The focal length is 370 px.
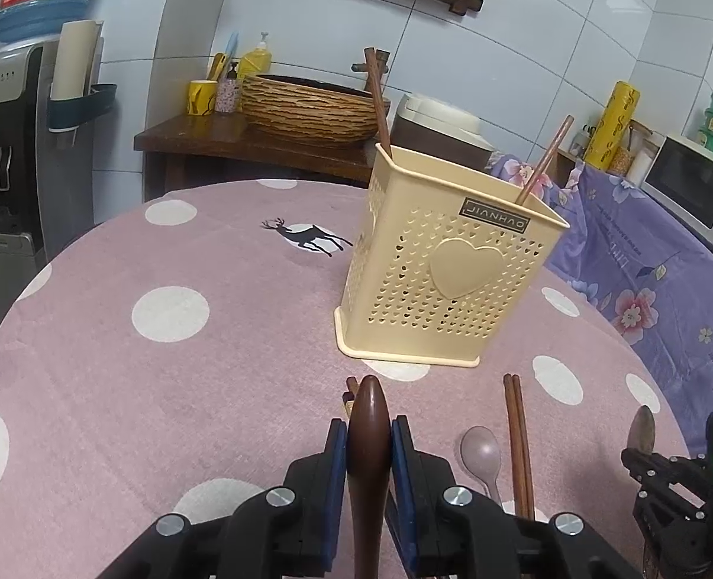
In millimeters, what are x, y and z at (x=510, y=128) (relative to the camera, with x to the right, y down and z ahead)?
(552, -611, 1158)

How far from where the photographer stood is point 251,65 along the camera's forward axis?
933 millimetres

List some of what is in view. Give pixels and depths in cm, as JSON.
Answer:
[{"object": "table", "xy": [102, 364], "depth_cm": 21.4}, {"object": "spoon", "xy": [368, 505], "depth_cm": 10.3}, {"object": "caddy", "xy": [445, 281], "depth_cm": 25.3}]

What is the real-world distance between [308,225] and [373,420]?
15.08 inches

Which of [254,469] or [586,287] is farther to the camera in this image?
[586,287]

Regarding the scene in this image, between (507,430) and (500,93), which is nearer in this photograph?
(507,430)

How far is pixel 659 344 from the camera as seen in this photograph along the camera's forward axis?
0.610 meters

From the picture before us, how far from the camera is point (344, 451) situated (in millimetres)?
101

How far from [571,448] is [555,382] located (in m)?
0.084

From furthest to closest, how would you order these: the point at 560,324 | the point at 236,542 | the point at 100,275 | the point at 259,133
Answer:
1. the point at 259,133
2. the point at 560,324
3. the point at 100,275
4. the point at 236,542

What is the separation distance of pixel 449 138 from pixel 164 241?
601mm

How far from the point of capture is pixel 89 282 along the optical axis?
0.276 metres

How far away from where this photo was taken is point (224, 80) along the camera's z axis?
2.963 ft

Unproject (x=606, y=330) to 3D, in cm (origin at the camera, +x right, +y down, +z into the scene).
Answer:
(39.0, 5.2, 46.8)

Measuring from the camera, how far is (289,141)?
794mm

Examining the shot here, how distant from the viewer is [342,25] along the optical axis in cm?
94.1

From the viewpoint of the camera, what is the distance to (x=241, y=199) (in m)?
0.482

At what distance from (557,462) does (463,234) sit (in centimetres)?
20.2
